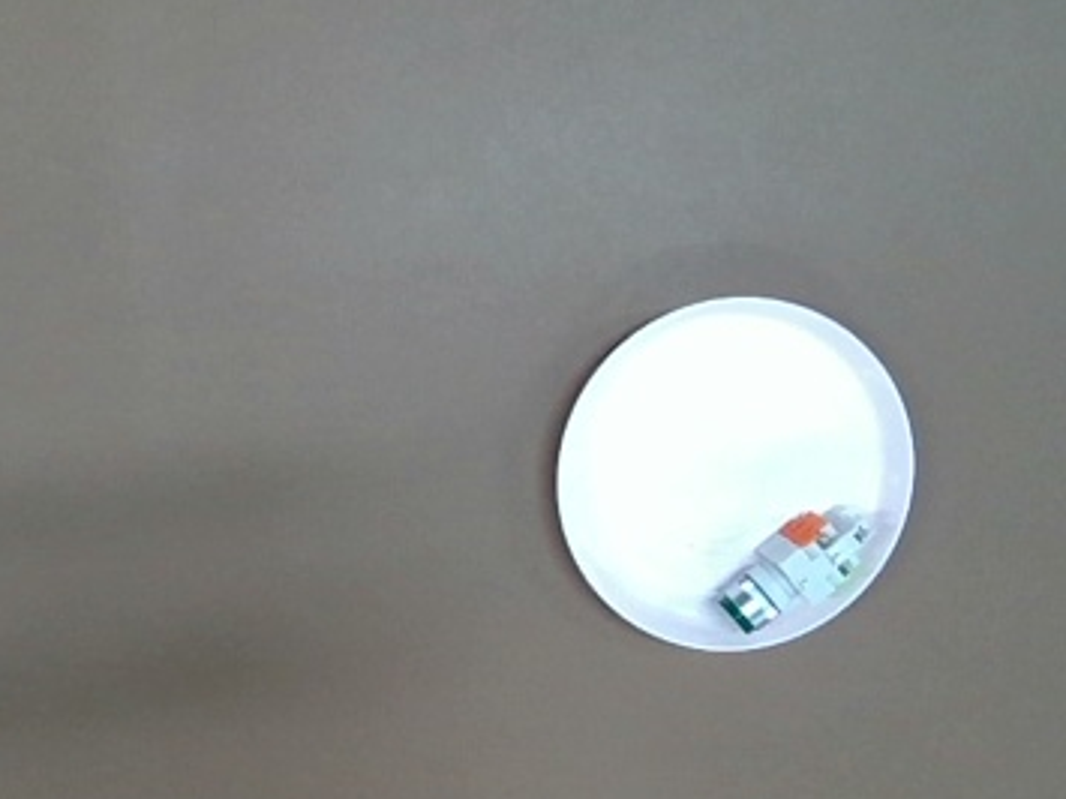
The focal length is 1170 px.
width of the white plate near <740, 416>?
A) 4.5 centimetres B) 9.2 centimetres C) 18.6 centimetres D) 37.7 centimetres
C
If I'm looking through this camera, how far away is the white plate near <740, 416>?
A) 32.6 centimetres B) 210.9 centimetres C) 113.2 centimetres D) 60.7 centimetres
D
